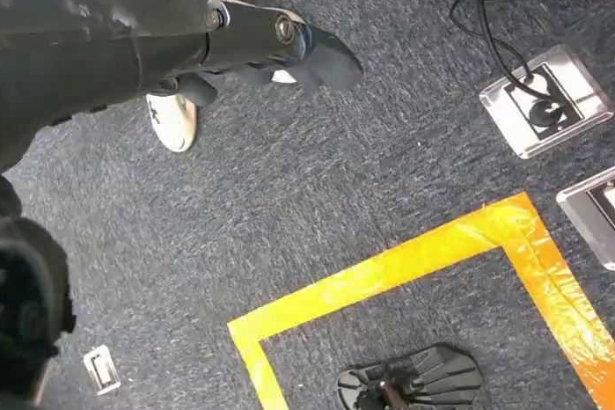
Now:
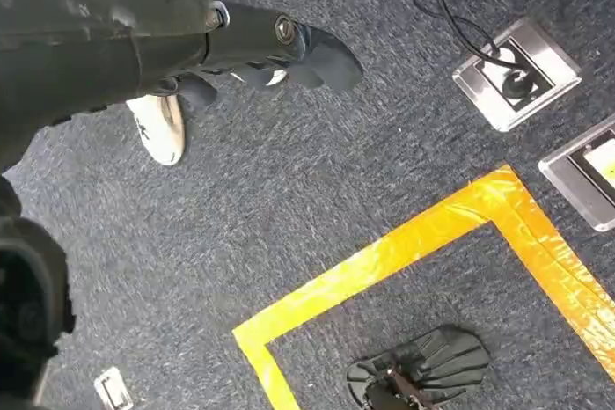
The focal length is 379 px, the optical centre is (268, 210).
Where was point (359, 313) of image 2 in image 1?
[357, 321]
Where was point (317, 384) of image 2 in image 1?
[307, 385]
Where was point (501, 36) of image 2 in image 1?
[534, 61]
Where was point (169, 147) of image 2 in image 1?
[179, 133]
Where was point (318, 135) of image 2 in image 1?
[335, 139]
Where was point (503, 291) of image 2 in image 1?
[504, 317]
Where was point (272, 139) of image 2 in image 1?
[286, 138]
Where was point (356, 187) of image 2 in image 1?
[368, 197]
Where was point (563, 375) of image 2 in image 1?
[553, 405]
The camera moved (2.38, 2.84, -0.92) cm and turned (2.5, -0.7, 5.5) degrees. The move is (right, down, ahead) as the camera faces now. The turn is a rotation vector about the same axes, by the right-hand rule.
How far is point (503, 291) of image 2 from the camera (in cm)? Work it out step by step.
In image 1: (504, 317)
Lens distortion: small
Without the rotation = (504, 317) rotated by (-2.5, 0.7, -5.5) degrees = (524, 312)
Parallax in x = 524 - 503 = 21 px
Pixels from centre = 524 - 268 = 256 px
Depth = (focal length · move right - pixels from centre · move ahead) / parallax = (379 · 2.38 - 256 · (-0.92)) / 21 = (902.02 - (-235.52)) / 21 = 1137.54 / 21 = 54.2 cm
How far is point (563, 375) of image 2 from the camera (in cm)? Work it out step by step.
In image 1: (553, 405)
Lens distortion: small
Without the rotation = (553, 405) rotated by (-2.5, 0.7, -5.5) degrees = (586, 399)
Parallax in y = 399 - 375 = 24 px
Pixels from centre = 399 - 210 = 189 px
Depth = (focal length · move down - pixels from centre · move ahead) / parallax = (379 · 2.84 - 189 · (-0.92)) / 24 = (1076.36 - (-173.88)) / 24 = 1250.24 / 24 = 52.1 cm
